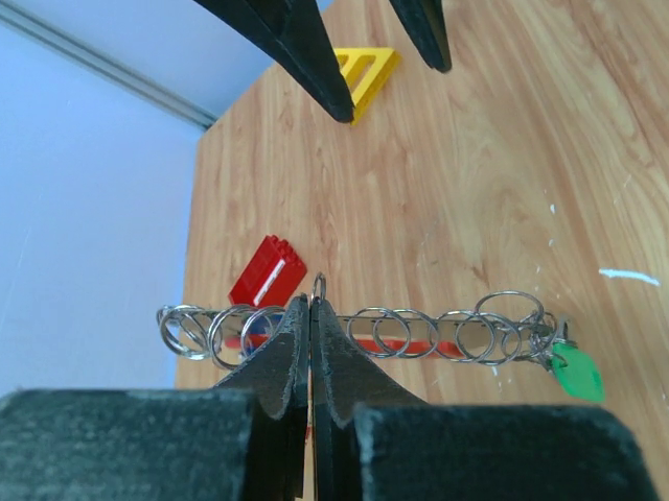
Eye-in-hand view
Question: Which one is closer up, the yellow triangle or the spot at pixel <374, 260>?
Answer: the spot at pixel <374, 260>

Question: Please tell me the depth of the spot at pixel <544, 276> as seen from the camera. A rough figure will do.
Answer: 0.33m

